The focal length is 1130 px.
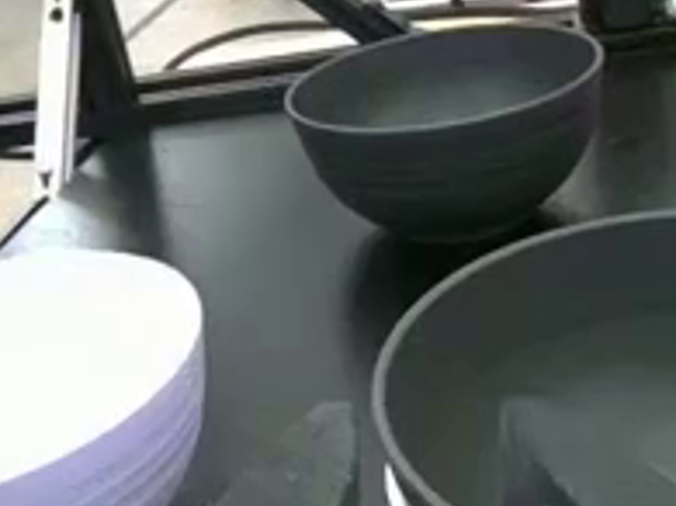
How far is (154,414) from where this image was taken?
32.3 centimetres

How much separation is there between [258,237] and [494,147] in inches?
5.03

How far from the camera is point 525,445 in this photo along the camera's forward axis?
0.094 meters

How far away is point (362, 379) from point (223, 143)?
265mm

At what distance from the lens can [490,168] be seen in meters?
0.469

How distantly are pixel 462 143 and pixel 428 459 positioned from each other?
20.6cm

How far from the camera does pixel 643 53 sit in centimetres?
67.1

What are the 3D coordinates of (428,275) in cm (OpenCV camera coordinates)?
(3.8, 0.9, 47.1)

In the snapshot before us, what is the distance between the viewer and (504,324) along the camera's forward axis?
0.317m

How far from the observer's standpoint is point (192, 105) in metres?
0.722

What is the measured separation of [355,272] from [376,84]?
14.0cm

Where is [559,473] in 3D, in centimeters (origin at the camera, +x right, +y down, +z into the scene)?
(1.7, 1.7, 8.7)

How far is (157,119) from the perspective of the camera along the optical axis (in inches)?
28.63

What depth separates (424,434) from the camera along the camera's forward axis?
0.930ft

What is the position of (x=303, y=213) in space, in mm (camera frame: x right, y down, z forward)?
(-17, -19, 544)

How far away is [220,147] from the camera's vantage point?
639 millimetres
